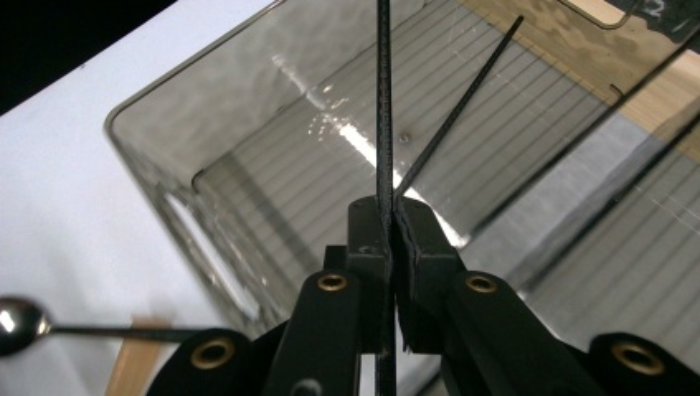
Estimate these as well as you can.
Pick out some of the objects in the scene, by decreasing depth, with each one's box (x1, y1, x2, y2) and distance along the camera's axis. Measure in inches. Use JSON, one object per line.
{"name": "clear plastic bin", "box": [106, 0, 700, 345], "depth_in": 9.7}
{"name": "light wooden board", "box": [462, 0, 700, 135], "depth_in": 9.0}

